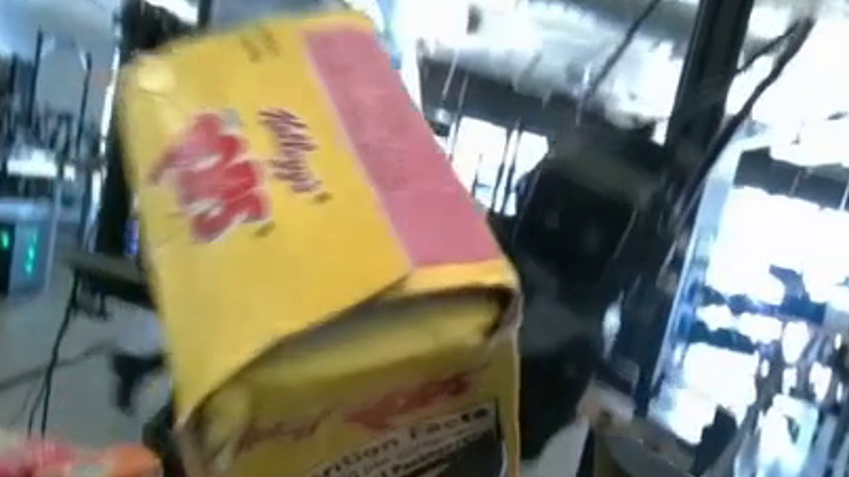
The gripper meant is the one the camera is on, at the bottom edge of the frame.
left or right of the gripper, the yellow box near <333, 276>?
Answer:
left
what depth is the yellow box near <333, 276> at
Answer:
3.6 inches
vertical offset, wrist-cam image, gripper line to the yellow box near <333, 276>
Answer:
1.3 inches up
